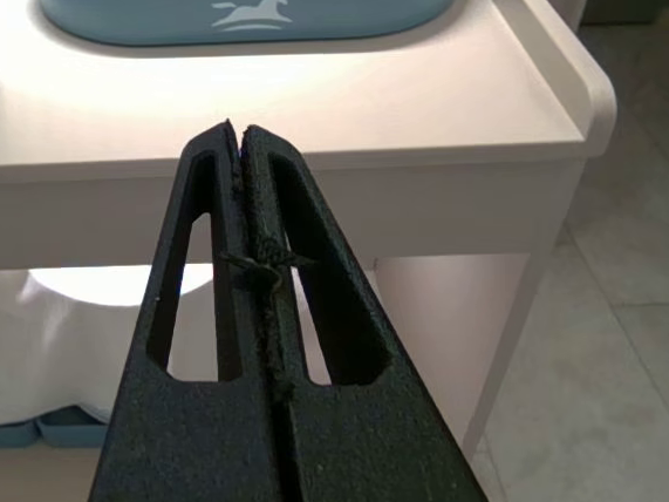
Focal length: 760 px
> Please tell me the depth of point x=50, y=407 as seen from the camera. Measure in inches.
Roughly 30.7 inches
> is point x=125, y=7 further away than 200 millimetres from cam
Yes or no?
Yes
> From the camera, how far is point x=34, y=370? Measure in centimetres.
Roughly 73.1 centimetres
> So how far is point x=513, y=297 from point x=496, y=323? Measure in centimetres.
Roughly 4.2 centimetres
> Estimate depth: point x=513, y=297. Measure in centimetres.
Roughly 61.4 centimetres
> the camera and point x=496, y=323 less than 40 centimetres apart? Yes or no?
No
